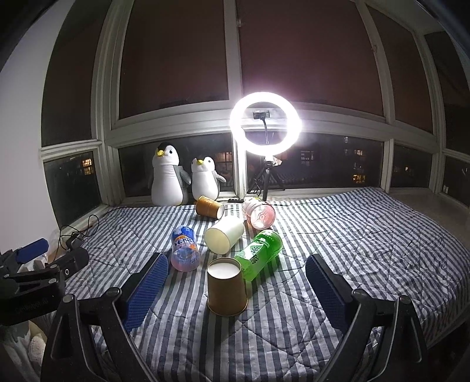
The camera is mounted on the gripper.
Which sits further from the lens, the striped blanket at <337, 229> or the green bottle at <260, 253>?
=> striped blanket
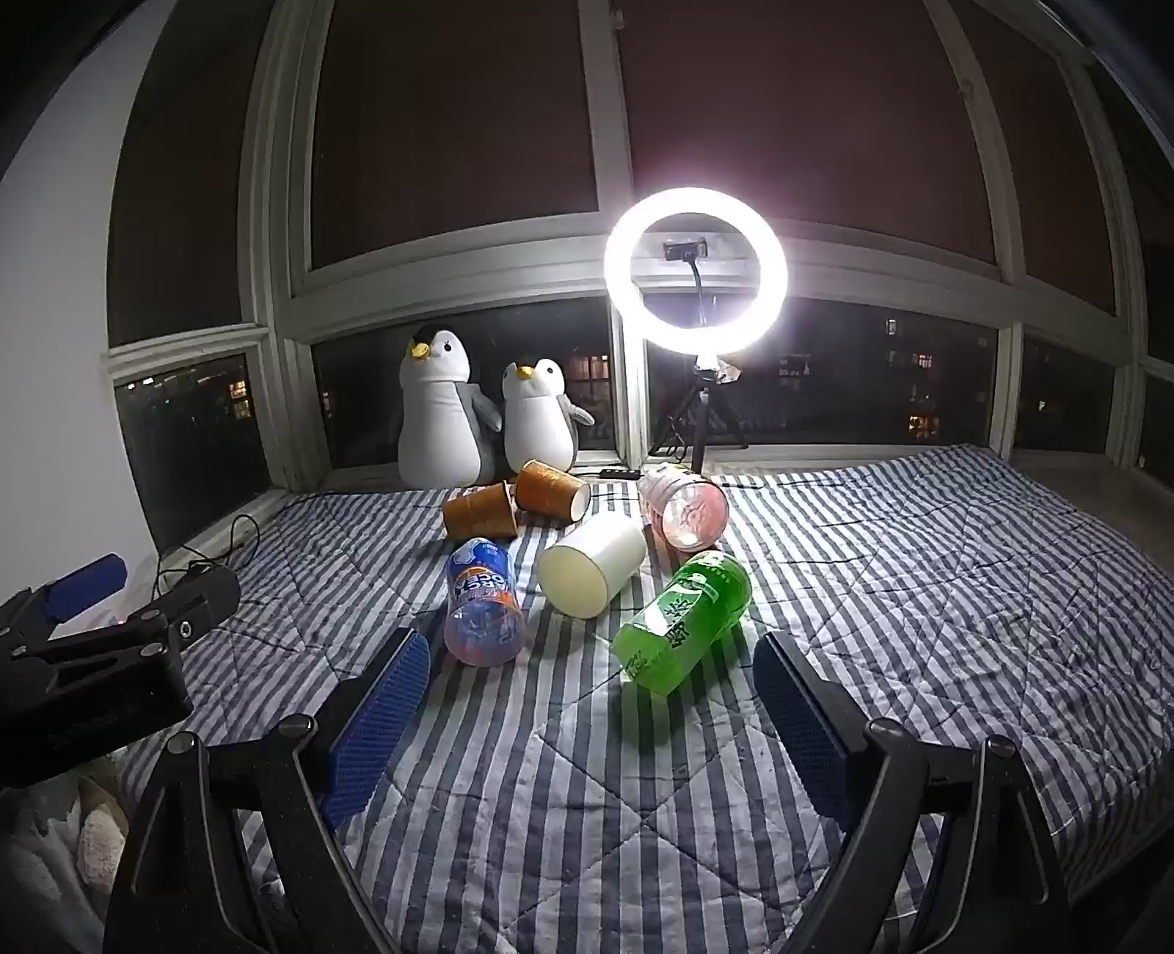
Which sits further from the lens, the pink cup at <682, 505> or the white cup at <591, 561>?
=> pink cup
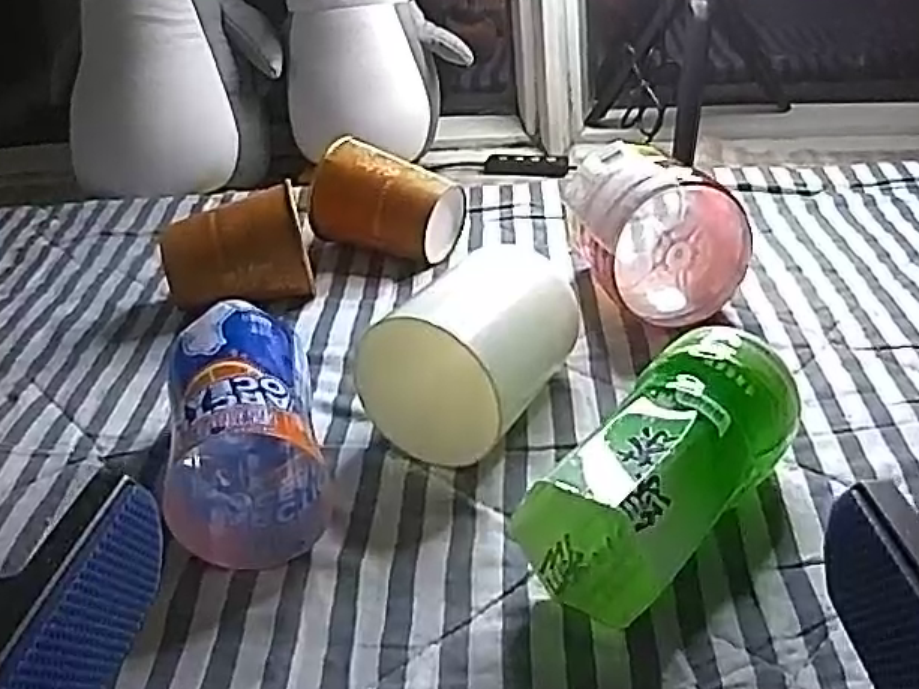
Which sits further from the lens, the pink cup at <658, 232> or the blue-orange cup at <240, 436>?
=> pink cup
